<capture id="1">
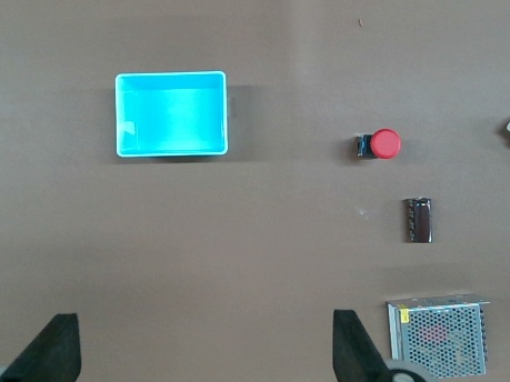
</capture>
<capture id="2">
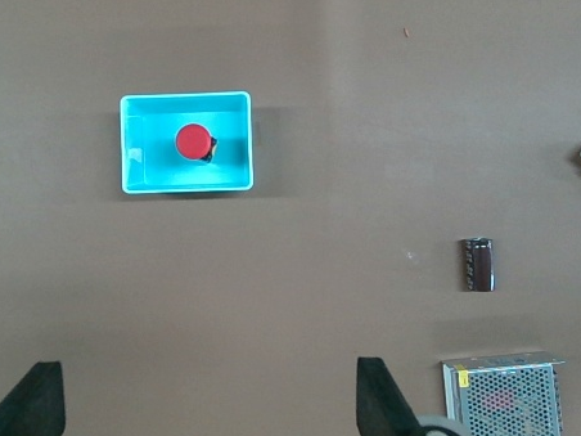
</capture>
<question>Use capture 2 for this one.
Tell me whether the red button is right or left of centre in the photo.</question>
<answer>left</answer>
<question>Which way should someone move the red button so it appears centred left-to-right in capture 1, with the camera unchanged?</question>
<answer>left</answer>
